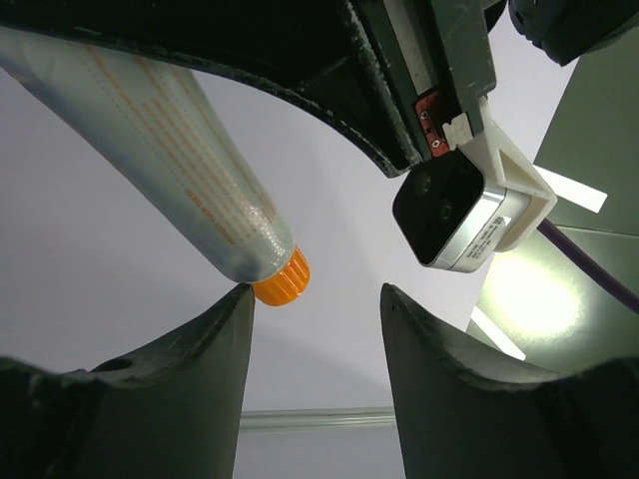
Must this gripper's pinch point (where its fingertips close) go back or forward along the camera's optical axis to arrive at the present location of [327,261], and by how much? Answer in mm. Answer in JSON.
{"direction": "forward", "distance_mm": 521}

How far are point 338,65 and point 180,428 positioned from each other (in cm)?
8.6

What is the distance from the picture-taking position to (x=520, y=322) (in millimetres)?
1625

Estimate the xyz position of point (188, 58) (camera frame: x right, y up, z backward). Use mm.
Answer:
(-32, 44, -92)

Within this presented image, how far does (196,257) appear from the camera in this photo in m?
0.642

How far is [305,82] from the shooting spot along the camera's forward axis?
0.318 feet

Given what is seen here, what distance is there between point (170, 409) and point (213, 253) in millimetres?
81

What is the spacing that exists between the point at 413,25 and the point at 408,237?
0.089 m

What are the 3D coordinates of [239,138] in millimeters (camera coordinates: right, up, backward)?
(-120, 150, -555)

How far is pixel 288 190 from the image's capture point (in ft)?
1.997

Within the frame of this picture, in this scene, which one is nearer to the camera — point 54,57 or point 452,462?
point 452,462

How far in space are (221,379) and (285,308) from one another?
603 mm

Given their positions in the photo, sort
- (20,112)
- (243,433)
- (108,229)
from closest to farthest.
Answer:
(20,112) → (108,229) → (243,433)

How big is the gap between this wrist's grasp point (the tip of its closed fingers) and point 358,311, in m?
0.597

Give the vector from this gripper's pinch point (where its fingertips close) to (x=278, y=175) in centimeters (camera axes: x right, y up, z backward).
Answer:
(-6.7, 12.4, -44.6)

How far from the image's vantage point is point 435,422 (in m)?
0.080

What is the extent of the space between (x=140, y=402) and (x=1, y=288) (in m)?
0.710

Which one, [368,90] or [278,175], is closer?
[368,90]

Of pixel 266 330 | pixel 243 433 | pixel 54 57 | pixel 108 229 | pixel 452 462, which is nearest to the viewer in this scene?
pixel 452 462

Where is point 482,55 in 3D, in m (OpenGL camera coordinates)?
(0.036, 0.043, -0.089)

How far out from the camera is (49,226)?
0.566 meters

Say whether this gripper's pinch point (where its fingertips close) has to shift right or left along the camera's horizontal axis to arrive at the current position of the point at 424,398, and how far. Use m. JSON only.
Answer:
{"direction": "right", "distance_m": 0.025}

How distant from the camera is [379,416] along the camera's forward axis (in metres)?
0.823

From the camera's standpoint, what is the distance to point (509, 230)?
0.145 meters

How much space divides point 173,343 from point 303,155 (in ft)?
1.731

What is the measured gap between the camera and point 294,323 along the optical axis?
710mm
